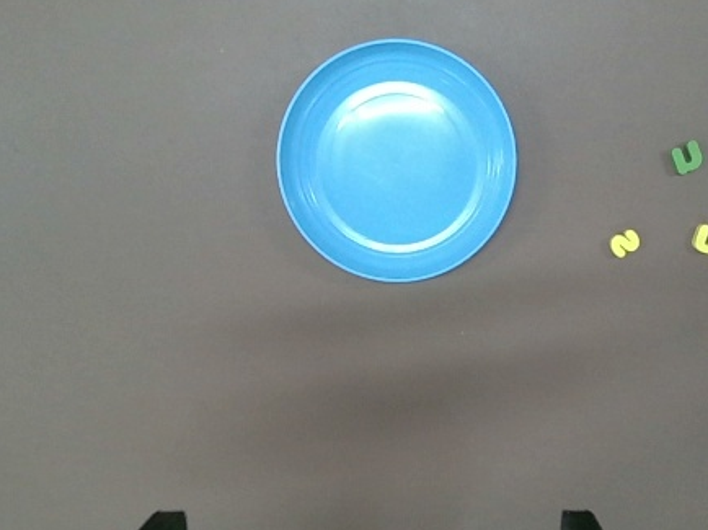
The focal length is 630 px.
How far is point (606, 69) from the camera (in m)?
0.53
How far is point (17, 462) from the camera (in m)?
0.60
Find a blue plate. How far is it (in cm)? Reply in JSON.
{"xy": [398, 144], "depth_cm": 53.5}
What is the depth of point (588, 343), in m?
0.58
